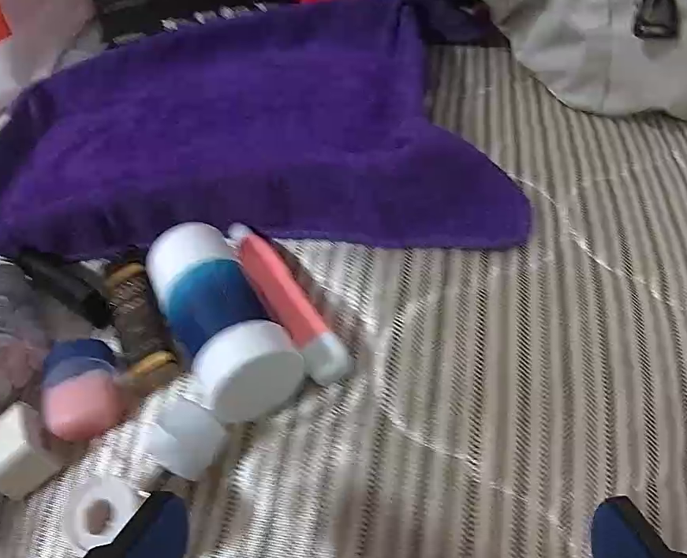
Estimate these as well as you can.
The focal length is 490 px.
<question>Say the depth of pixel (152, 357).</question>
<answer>7.1in.</answer>
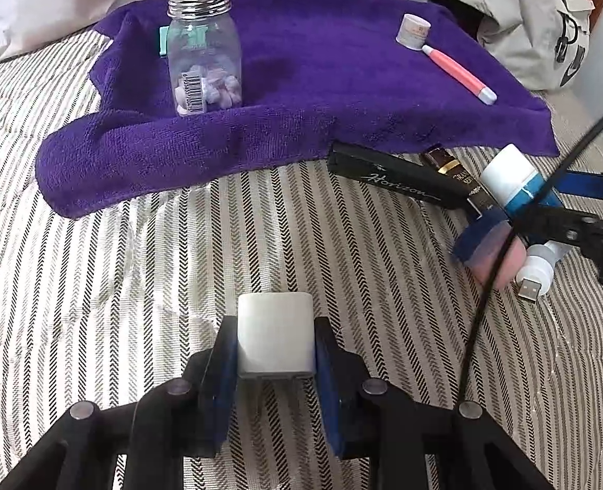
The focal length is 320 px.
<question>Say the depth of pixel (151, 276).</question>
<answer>5.1in.</answer>
